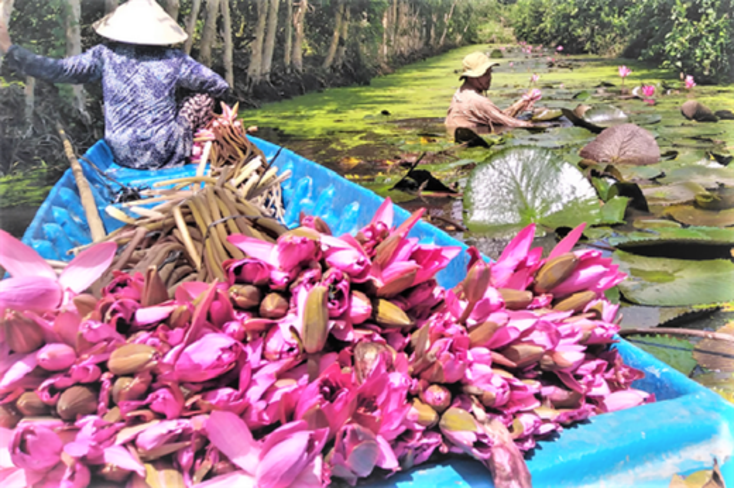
3D distance between the flower bud at x=315, y=320 and the blue patterned shirt at x=134, y=95:
2.57m
3D distance between the surface at x=332, y=388 and the surface at x=431, y=196:
2.33m
3D distance between the surface at x=161, y=106 and the surface at x=376, y=351:
2.61m
the flower bud at x=315, y=320 vs the blue patterned shirt at x=134, y=95 nearer camera:
the flower bud
depth at the surface at x=332, y=388:
0.96m
distance camera to the surface at x=376, y=351:
0.96m
distance camera to the surface at x=431, y=196:
3.22m
